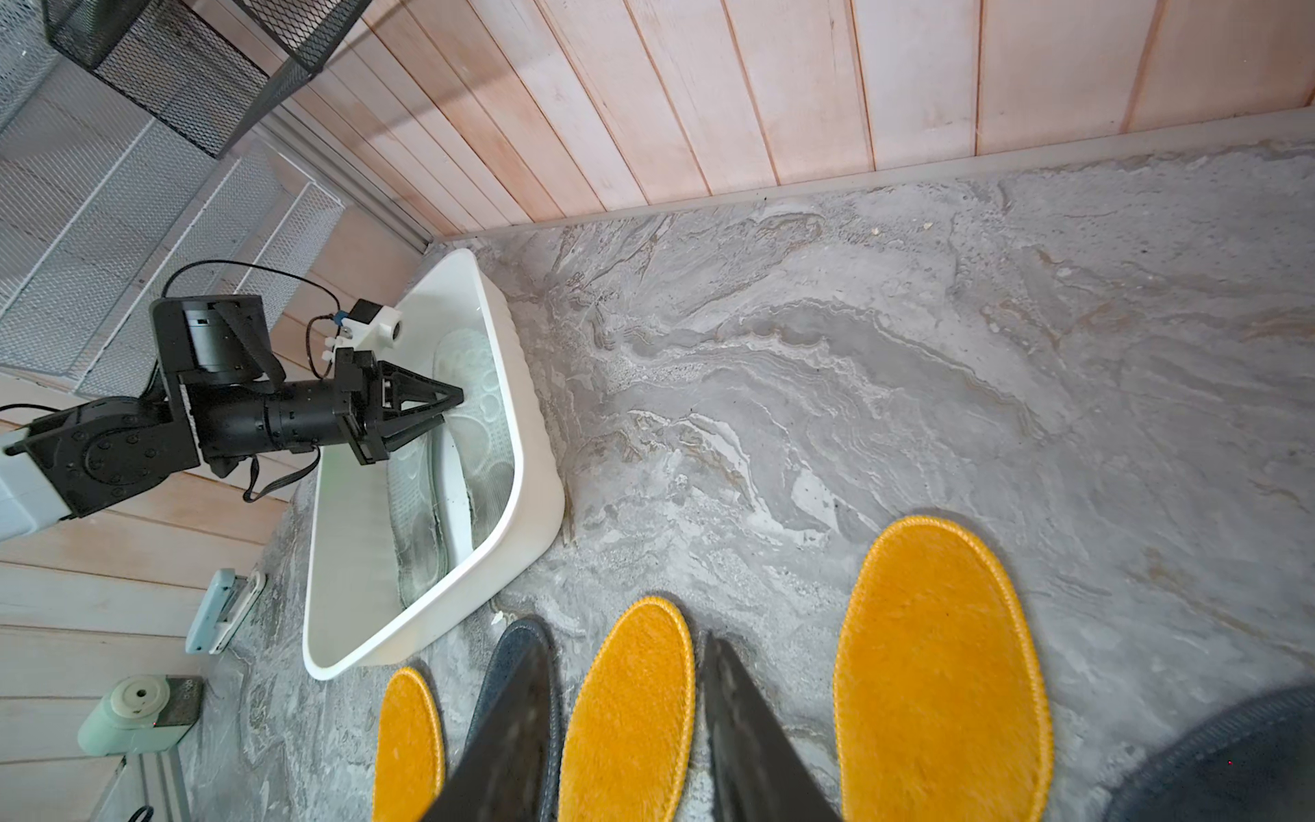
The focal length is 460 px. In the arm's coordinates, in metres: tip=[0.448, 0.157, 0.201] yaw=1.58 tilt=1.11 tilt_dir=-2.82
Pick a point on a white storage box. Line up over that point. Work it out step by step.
White storage box: pixel (344, 575)
Going straight down, the gripper lands at: (830, 694)
Offset right in the picture ~ -0.394 m
Offset up in the picture ~ 0.090 m
Picture right, in the arm's axes = (cos(yaw), sin(yaw)) = (cos(1.58), sin(1.58)) = (-0.009, 1.000)
Picture up, in the arm's axes = (-sin(yaw), cos(yaw)) = (-1.000, -0.009)
Move = offset right * picture right + offset up * picture up = -0.394 * (-0.009, 1.000) + 0.090 * (-1.000, -0.009) = (-0.086, -0.395) m
Target = tip + move = (0.448, 0.157) + (-0.086, -0.395) = (0.362, -0.238) m
Length of the move = sqrt((-0.086)**2 + (-0.395)**2) = 0.404 m
Lined up already (within 0.02 m)? 0.404 >= 0.02, so no
